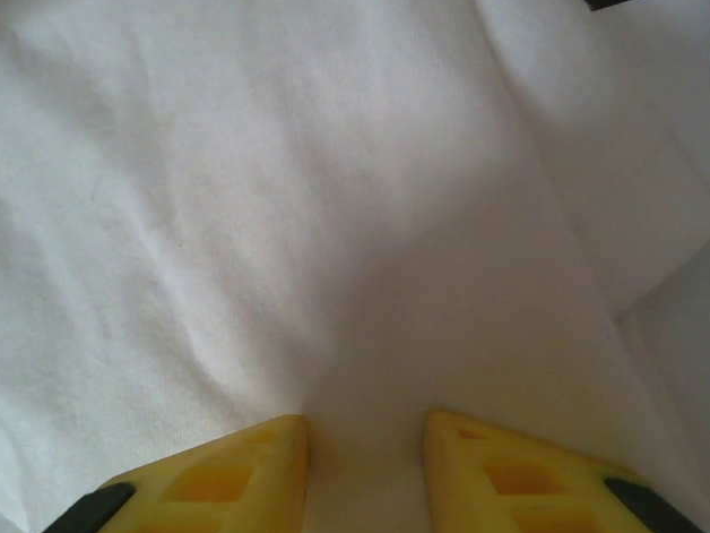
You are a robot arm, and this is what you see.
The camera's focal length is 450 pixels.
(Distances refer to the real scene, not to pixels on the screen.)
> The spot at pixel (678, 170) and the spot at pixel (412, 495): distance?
8.0 cm
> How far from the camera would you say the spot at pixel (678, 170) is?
8.0 cm
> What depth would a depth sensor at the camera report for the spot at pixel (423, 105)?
9.0 cm
